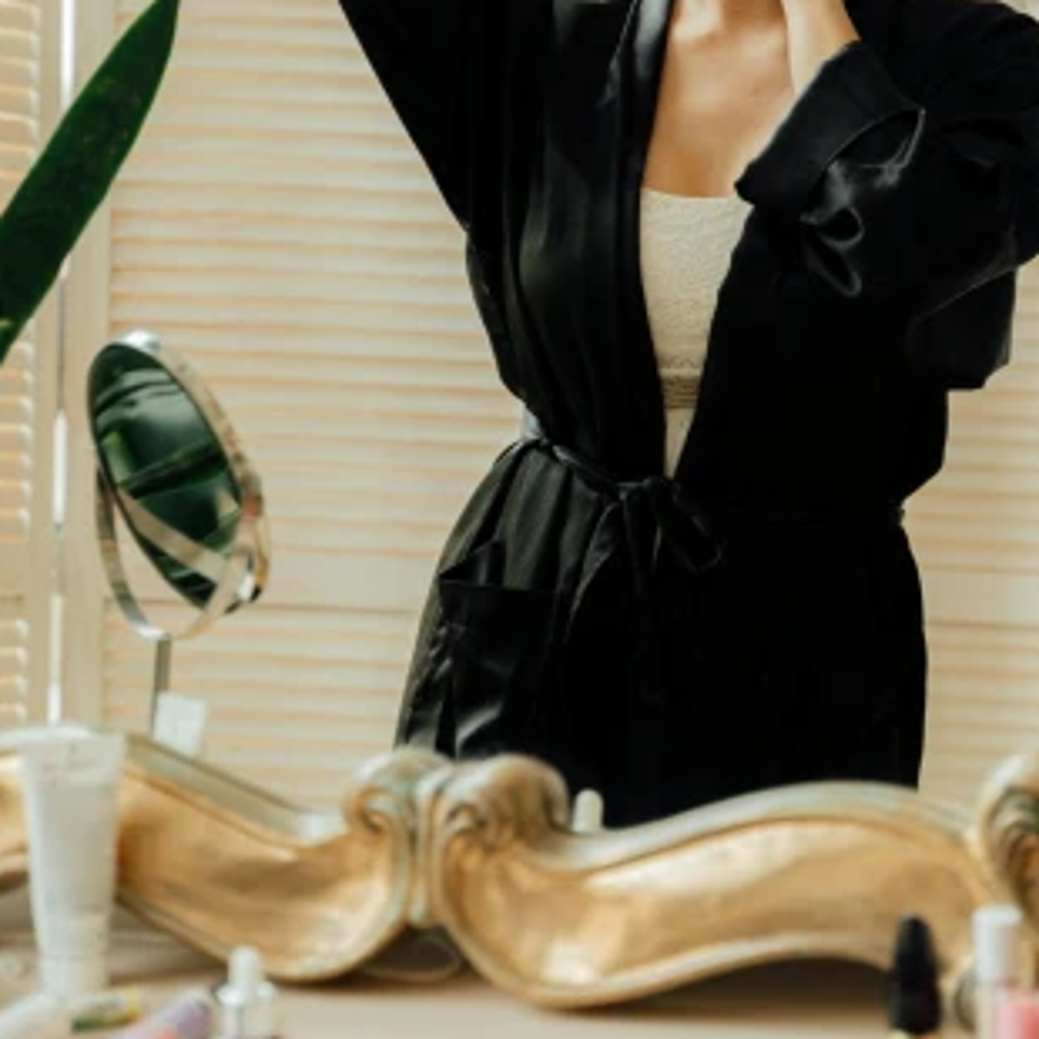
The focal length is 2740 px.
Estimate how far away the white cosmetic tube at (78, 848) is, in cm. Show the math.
Edge pixels: (73, 726), (58, 1000)
Physical span ≈ 13.2 cm
Apparent span = sqrt((73 - 58)^2 + (1000 - 726)^2) = 274 px
Distance = focal length * physical span / apparent span = 2740 * 13.2 / 274 = 132.0 cm
